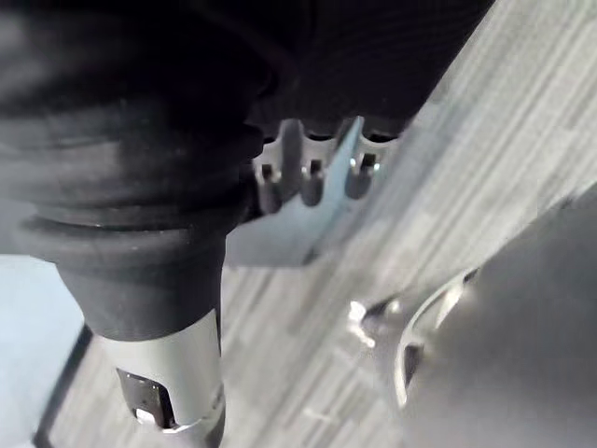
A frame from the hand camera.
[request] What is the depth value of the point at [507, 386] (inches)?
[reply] approximately 5.5 inches
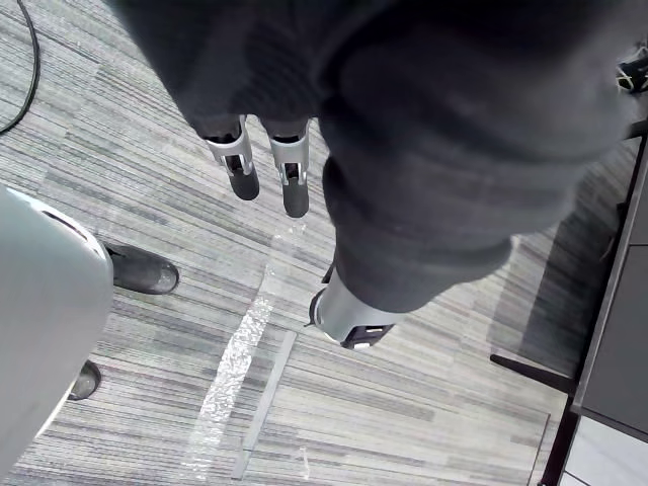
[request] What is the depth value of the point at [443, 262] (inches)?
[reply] approximately 2.8 inches
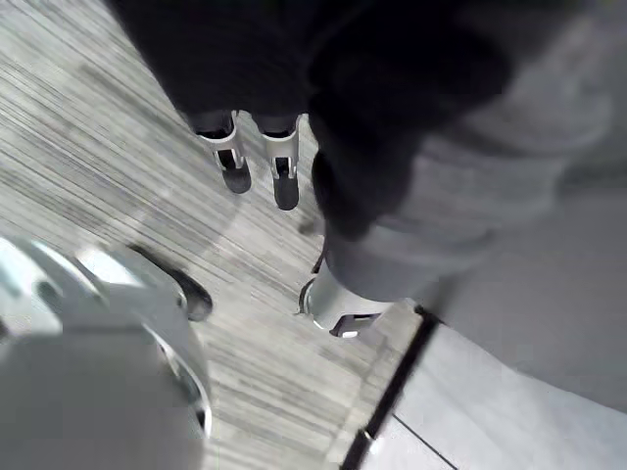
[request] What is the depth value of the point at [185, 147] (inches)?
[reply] approximately 20.4 inches
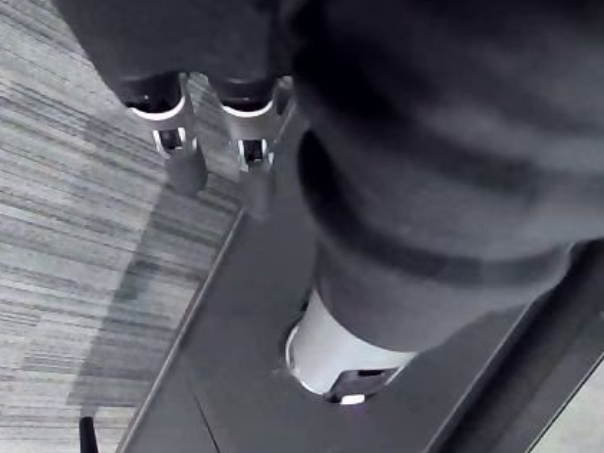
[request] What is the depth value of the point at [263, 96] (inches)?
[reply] approximately 4.7 inches
